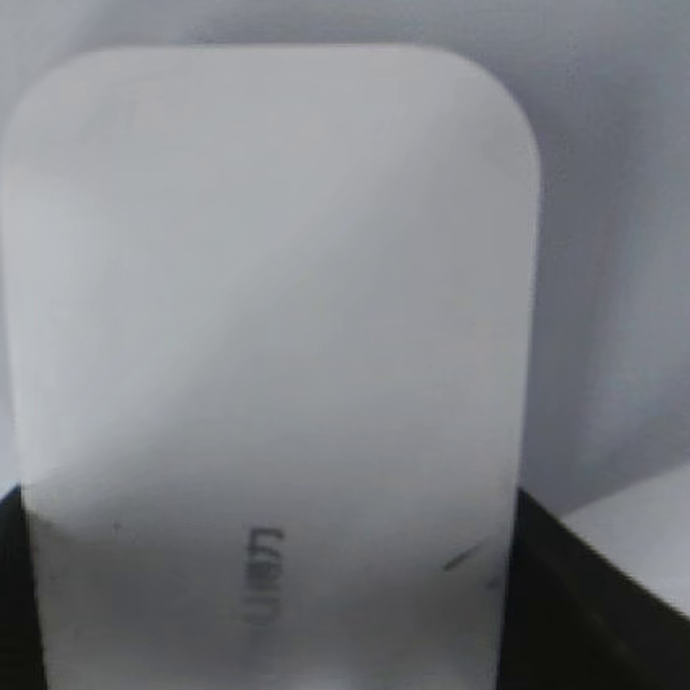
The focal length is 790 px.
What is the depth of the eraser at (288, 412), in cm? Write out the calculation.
Actual size ≈ 6.1 cm
Opposite edges: (15, 412), (521, 412)
Size in pixels = 521 - 15 = 506 px
Distance = focal length × actual size / size in pixels = 790 × 6.1 / 506 = 9.5 cm
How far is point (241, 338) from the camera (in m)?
0.094
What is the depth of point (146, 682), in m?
0.106
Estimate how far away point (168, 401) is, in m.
0.096
